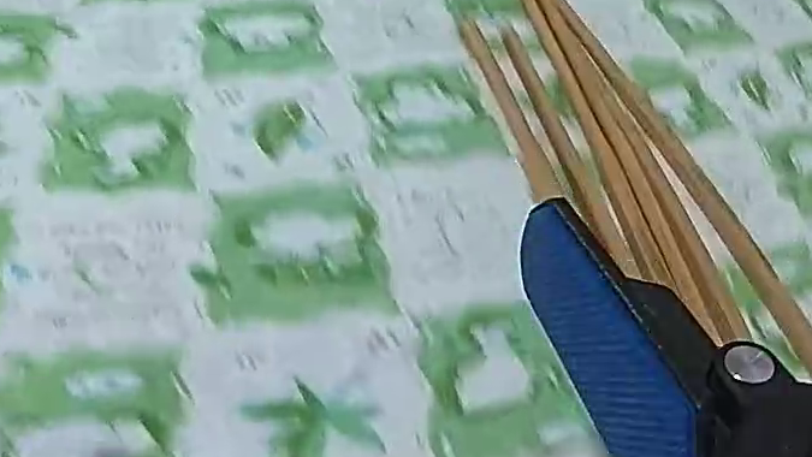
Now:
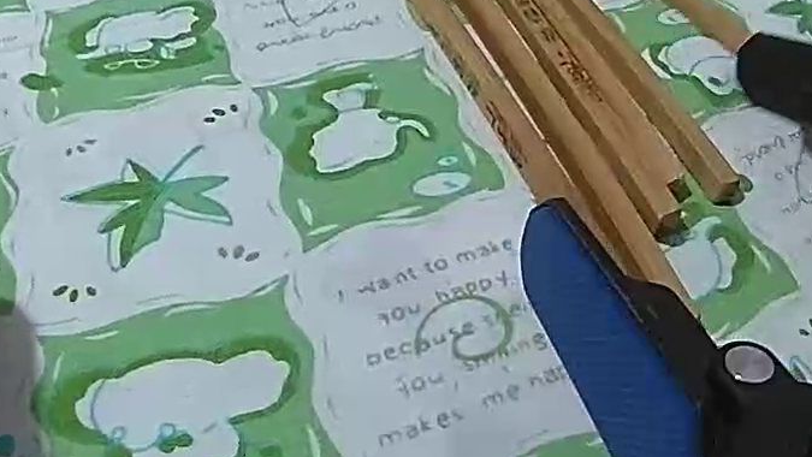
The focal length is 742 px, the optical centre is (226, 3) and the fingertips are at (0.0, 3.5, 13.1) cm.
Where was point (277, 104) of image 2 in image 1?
[431, 335]
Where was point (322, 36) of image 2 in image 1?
[474, 267]
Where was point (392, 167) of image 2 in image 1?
[524, 413]
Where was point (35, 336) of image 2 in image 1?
out of view
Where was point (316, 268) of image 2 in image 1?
out of view
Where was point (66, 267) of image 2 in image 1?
out of view
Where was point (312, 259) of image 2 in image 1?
out of view
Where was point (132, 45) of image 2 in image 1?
[299, 250]
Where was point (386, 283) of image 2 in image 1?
out of view
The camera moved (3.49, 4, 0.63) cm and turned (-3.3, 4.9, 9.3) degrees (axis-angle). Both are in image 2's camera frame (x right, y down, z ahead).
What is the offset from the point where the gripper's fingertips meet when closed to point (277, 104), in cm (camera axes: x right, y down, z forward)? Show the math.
In image 1: (431, 335)
Lens distortion: too large to triangulate
Depth by eye ≈ 16.0 cm
Right of the camera = (x − centre x) × depth ÷ focal length = (277 − 226) × 16.0 ÷ 742 = 1.1 cm
Down from the camera = (y − centre y) × depth ÷ focal length = (104 − 3) × 16.0 ÷ 742 = 2.2 cm
From the fingertips = (right, down, depth) − fingertips = (1.1, 2.2, 16.0) − (0.0, 3.5, 13.1) = (1.1, -1.3, 2.9) cm
Would the fingertips close on that exact spot? no
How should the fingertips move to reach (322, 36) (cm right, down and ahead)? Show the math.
In image 1: (474, 267)
Lens distortion: too large to triangulate
Depth by eye ≈ 17.8 cm
Right of the camera = (x − centre x) × depth ÷ focal length = (322 − 226) × 17.8 ÷ 742 = 2.3 cm
Down from the camera = (y − centre y) × depth ÷ focal length = (36 − 3) × 17.8 ÷ 742 = 0.8 cm
From the fingertips = (right, down, depth) − fingertips = (2.3, 0.8, 17.8) − (0.0, 3.5, 13.1) = (2.3, -2.7, 4.7) cm
Would the fingertips close on that exact spot? no
